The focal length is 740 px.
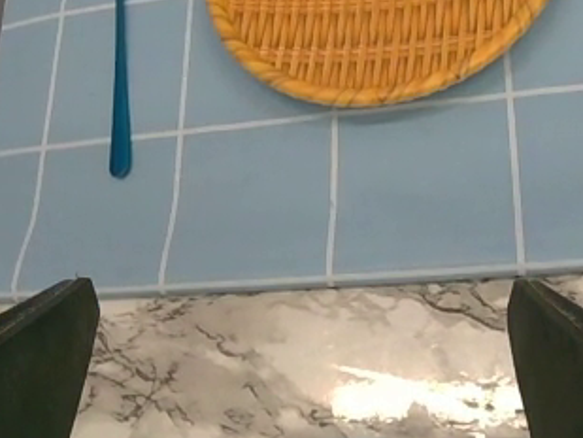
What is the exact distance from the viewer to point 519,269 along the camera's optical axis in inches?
11.89

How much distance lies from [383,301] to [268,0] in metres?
0.160

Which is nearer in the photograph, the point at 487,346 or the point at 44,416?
the point at 44,416

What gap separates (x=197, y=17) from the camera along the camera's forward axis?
39.9cm

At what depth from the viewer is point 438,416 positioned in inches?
11.86

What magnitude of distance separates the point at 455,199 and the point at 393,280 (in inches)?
1.77

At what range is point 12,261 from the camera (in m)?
0.388

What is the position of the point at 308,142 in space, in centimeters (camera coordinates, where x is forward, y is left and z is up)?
(35.5, -0.9, 3.7)

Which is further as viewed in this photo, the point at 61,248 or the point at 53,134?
the point at 53,134

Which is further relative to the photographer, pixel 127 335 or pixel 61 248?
pixel 61 248

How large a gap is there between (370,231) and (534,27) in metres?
0.122

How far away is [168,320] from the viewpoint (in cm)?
35.4

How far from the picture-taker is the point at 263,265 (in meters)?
0.341

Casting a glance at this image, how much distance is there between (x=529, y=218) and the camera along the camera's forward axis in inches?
12.13

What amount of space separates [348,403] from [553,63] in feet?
0.578

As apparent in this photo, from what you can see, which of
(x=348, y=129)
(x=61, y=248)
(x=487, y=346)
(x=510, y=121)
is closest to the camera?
(x=487, y=346)

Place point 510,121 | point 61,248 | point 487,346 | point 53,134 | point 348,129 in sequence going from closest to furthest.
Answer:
point 487,346 → point 510,121 → point 348,129 → point 61,248 → point 53,134

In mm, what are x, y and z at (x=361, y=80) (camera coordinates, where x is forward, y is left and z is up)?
(334, -32, 63)

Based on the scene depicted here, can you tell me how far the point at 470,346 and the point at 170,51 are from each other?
0.220 meters

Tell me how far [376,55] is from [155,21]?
13.6cm

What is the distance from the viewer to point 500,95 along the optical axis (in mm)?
330

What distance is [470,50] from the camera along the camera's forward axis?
32.1cm

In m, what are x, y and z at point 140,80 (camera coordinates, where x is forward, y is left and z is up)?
(0.399, 0.080, 0.074)
